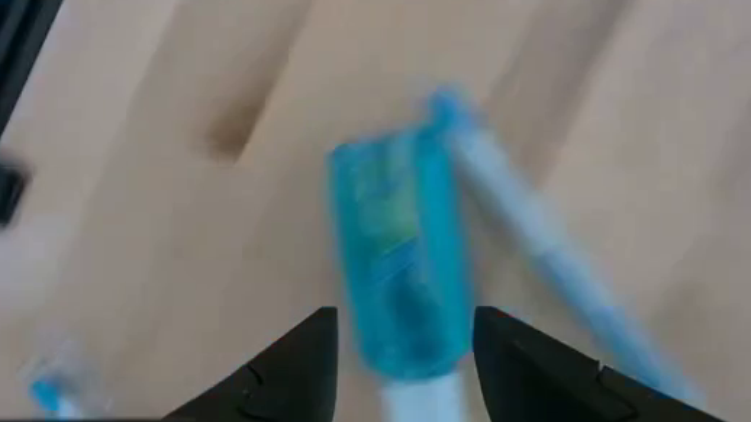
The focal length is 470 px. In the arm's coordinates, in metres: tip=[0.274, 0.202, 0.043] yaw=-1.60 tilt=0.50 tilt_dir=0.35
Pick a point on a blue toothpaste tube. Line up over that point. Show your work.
Blue toothpaste tube: at (395, 264)
Where the gripper would land: (419, 317)
Error right in the image ≈ -0.006 m
Error up in the image ≈ 0.017 m
Image right, in the arm's axes = (cos(yaw), sin(yaw)) = (cos(-1.60), sin(-1.60)) = (-0.029, -1.000)
Image up, in the arm's axes = (-sin(yaw), cos(yaw)) = (1.000, -0.029)
Move = error right · image right + error up · image up = -0.006 · (-0.029, -1.000) + 0.017 · (1.000, -0.029) = (0.017, 0.006) m
Target = tip + move = (0.274, 0.202) + (0.017, 0.006) = (0.291, 0.208) m
Length of the move = √(0.017² + 0.006²) = 0.018 m
Lined up already (within 0.02 m)? 0.018 < 0.02, so yes
